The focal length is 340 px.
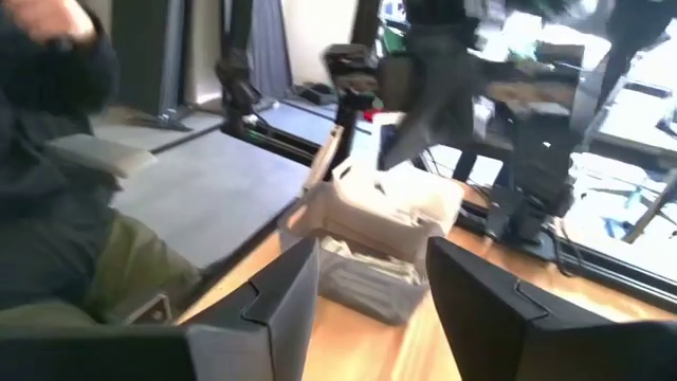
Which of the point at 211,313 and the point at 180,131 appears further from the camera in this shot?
the point at 180,131

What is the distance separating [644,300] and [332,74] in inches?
24.02

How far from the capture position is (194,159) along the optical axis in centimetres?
230.6

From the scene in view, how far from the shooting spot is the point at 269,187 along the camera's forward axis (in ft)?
7.179

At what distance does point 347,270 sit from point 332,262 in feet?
0.063

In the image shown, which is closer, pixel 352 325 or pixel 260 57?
pixel 352 325

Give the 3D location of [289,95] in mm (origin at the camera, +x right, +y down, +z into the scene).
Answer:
(-600, -1043, 3708)

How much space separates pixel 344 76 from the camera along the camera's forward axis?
10.92 inches

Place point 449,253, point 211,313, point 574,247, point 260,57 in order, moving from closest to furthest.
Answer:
1. point 211,313
2. point 449,253
3. point 574,247
4. point 260,57

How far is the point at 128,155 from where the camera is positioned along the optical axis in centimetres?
64.4

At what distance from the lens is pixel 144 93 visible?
2678mm

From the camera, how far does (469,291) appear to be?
78 millimetres

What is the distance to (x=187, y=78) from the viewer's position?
2.871 meters

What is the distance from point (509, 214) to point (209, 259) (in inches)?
19.72

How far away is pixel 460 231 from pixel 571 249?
0.188m

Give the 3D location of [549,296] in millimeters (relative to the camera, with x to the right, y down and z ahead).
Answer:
(41, 21, 68)

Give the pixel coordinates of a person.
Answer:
(63, 212)

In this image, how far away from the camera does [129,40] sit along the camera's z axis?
2.533 meters
